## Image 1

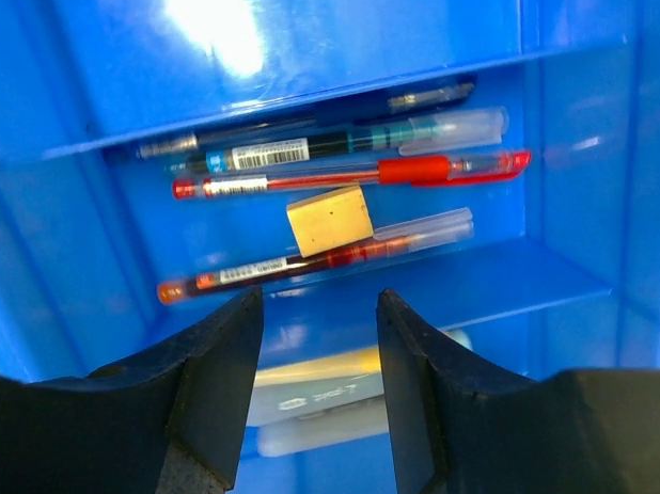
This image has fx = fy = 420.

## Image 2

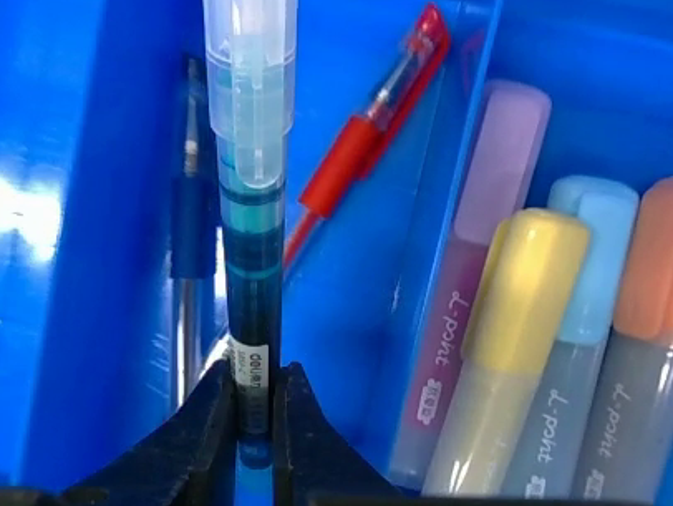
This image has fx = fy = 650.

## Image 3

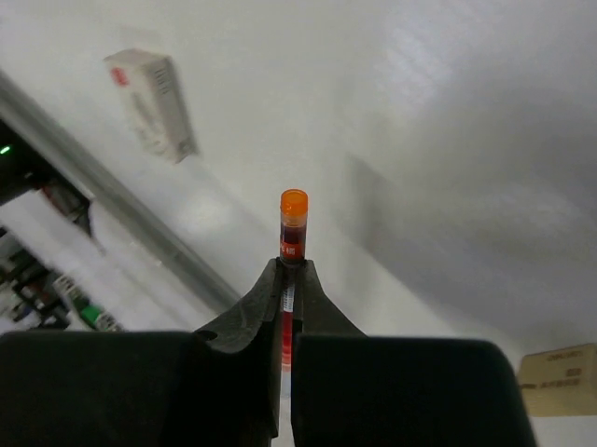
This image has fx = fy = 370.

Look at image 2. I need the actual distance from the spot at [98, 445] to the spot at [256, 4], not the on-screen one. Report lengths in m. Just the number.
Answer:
0.155
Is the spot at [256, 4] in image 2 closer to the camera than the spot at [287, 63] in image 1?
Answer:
Yes
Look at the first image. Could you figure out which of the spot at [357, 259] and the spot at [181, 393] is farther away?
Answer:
spot at [357, 259]
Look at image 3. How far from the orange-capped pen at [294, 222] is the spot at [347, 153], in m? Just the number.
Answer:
0.041
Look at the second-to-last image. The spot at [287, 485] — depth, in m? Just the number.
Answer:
0.080
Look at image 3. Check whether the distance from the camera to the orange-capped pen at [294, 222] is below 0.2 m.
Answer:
Yes
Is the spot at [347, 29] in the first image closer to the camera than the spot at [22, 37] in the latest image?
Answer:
Yes
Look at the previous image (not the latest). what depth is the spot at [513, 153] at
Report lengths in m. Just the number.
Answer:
0.178
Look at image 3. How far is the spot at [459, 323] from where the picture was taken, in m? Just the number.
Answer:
0.171
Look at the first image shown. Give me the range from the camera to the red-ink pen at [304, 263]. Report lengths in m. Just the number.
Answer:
0.183
